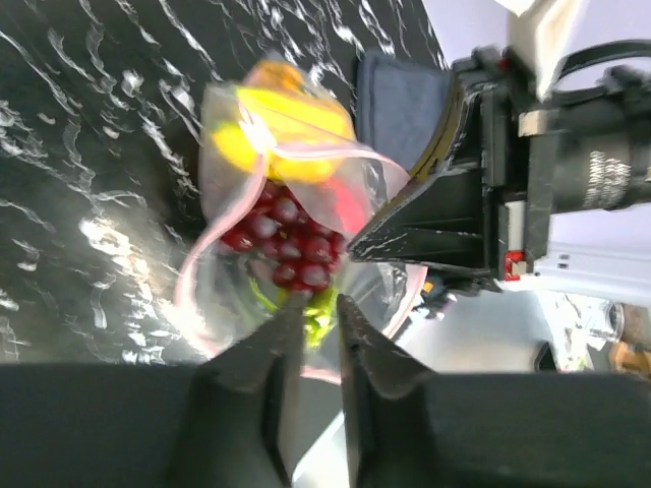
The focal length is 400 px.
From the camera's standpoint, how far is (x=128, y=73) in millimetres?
371

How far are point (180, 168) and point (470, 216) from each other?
0.30 meters

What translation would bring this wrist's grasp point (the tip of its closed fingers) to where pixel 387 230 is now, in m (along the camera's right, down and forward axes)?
(0.036, -0.029, 0.078)

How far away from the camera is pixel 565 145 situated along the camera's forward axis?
170 millimetres

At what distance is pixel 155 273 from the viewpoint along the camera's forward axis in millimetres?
387

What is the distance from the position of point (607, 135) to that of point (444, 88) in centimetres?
46.7

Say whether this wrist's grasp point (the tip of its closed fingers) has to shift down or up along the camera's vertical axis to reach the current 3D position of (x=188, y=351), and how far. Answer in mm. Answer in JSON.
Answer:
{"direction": "down", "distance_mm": 88}

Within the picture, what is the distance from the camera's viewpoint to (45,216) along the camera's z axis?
1.097ft

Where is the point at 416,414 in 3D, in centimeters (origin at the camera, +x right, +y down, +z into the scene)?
(0.8, 1.5, 3.6)

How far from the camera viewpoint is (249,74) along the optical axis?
17.37 inches

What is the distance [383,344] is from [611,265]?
414 mm

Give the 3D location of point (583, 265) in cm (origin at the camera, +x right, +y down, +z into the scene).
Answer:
(26.9, 1.9, 41.2)

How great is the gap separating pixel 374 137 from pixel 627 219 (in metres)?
0.47

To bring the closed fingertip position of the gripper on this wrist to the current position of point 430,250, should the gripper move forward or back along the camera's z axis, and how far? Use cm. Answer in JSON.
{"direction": "forward", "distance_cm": 8.0}

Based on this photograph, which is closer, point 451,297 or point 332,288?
point 332,288

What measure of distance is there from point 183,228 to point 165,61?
6.54 inches

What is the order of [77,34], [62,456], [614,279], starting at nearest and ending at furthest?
1. [62,456]
2. [77,34]
3. [614,279]

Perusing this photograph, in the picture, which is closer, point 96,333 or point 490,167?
point 490,167

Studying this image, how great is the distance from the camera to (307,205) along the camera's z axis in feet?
1.04

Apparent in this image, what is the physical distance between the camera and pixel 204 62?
412 millimetres

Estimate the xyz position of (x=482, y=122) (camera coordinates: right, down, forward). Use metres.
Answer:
(0.066, -0.053, 0.168)

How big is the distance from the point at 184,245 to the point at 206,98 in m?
0.16

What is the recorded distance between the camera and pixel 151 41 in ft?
1.25

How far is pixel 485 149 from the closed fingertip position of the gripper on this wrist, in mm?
98

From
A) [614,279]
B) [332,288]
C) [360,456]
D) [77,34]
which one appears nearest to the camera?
[360,456]

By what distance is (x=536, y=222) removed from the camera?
0.585 feet

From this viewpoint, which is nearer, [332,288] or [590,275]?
[332,288]
